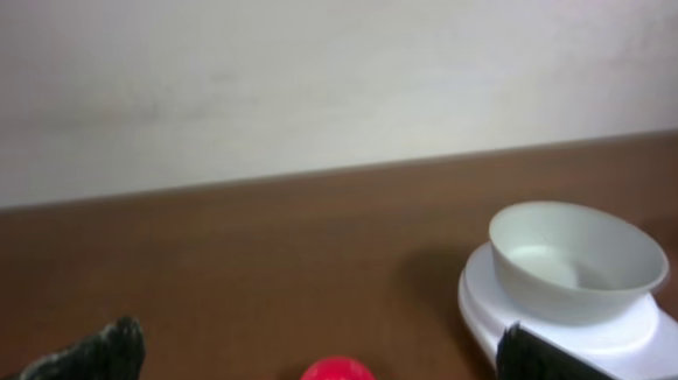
If the photo were rotated a quarter turn counterclockwise, would the white scale near (638, 345) end up nearer the top or bottom?
[A] top
[B] bottom
[A]
With x increasing rightward, is the step dx from the image centre to the white bowl near (579, 262) positive?
[A] yes
[B] no
[A]
